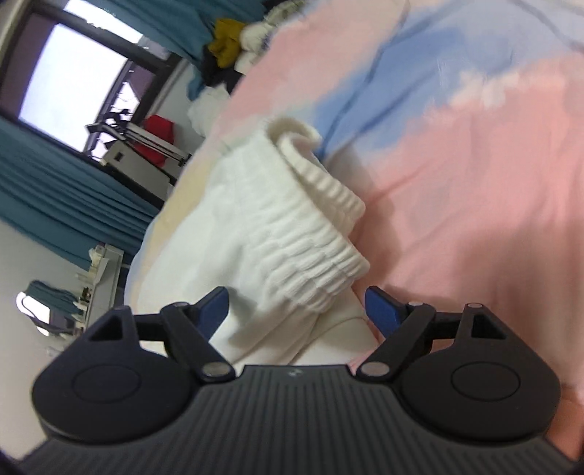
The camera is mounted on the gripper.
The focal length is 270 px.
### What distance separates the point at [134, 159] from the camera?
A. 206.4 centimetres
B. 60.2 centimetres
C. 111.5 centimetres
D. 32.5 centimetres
C

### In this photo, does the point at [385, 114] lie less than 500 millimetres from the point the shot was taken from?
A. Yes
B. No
A

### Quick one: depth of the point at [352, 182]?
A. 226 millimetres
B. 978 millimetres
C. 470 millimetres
A

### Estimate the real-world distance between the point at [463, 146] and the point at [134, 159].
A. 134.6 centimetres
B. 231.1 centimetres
A

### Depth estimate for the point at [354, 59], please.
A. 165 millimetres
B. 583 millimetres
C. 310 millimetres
C

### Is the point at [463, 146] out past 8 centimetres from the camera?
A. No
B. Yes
B

